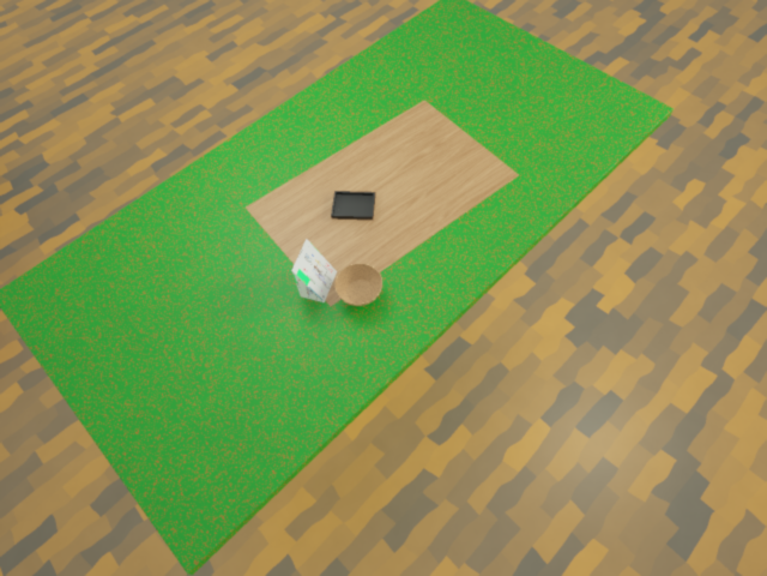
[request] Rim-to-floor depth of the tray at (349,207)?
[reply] 0.8 cm.
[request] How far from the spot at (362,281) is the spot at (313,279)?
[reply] 9.8 cm.
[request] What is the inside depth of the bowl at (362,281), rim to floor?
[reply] 3.0 cm.
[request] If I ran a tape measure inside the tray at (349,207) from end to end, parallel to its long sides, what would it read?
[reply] 8.0 cm.
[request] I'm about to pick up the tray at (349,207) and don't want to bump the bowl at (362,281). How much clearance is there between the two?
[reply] 13.4 cm.
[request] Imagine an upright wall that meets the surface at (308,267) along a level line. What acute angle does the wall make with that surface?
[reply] 27°.
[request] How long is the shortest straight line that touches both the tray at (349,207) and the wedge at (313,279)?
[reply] 12.0 cm.
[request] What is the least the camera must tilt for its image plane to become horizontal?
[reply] 31°.
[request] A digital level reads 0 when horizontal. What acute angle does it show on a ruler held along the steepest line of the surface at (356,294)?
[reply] 1°.
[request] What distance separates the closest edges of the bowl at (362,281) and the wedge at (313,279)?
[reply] 2.8 cm.
